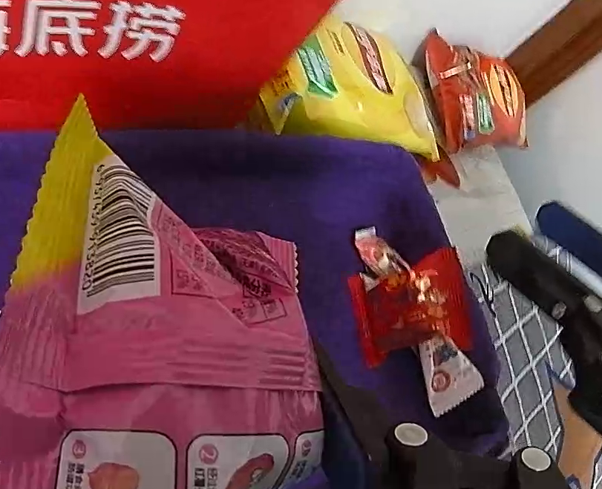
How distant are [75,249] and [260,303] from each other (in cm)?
4.0

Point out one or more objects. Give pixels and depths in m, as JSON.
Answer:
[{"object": "pink snack packet", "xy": [157, 381], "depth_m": 0.070}, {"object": "purple cloth", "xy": [224, 174], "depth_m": 0.238}]

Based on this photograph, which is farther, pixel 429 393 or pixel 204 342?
pixel 429 393

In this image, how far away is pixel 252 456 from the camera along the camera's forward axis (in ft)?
0.252

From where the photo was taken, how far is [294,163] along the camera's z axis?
0.259 m

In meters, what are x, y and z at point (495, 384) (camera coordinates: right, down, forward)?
(0.129, 0.087, 0.265)

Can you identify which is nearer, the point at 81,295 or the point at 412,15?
the point at 81,295

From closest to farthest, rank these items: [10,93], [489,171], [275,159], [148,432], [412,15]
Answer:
[148,432] < [10,93] < [275,159] < [412,15] < [489,171]

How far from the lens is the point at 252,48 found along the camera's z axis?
184 millimetres

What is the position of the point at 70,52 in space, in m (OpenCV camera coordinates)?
(-0.082, -0.073, 0.143)

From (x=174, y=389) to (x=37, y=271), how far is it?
0.033m

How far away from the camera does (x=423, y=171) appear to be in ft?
1.264

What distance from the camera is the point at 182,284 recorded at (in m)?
0.084

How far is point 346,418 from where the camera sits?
88mm

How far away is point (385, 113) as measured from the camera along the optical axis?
319 millimetres

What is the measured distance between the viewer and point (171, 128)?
8.35 inches
